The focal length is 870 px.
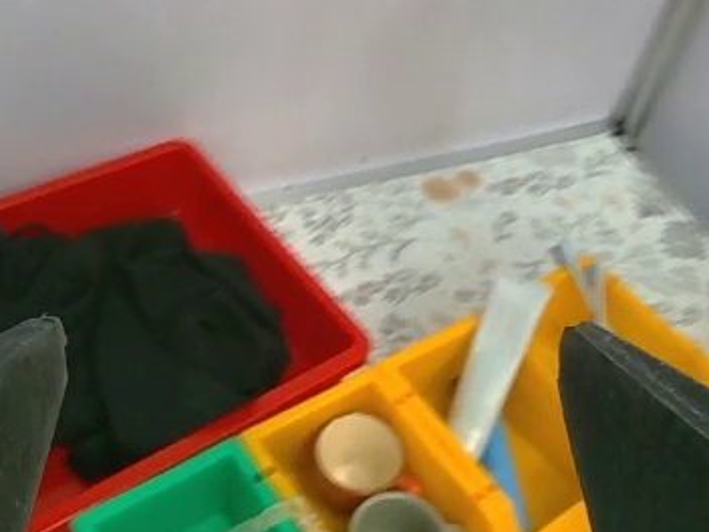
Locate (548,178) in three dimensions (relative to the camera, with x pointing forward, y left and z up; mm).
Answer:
(959, -213, 97)

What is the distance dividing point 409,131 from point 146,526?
0.512m

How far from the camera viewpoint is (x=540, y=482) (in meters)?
0.693

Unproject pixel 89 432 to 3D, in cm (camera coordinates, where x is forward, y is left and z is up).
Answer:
(61.6, 18.9, -11.8)

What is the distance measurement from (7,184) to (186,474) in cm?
33.6

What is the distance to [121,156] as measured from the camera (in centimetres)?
77.9

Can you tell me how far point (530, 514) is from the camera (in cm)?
67.1

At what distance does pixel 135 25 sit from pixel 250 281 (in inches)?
9.06

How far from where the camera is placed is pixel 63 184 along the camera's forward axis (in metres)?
0.733

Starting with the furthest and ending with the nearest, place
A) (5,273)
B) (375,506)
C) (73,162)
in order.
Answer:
(73,162) > (5,273) > (375,506)

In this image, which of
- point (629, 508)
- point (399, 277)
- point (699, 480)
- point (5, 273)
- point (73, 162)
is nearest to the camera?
point (699, 480)

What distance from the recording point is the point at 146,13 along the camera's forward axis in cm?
68.7

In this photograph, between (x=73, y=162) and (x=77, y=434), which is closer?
(x=77, y=434)

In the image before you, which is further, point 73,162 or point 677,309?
point 677,309

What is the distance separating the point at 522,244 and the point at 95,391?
45.3 cm

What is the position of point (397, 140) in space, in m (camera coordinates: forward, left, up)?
(0.927, -0.045, 0.135)

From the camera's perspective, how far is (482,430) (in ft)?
2.173

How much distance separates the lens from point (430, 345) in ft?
2.202

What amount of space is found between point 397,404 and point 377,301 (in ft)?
0.591

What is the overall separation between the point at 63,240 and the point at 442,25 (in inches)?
16.23

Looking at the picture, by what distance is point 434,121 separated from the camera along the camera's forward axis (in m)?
0.936

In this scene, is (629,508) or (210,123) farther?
(210,123)

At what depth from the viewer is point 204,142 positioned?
0.811 m
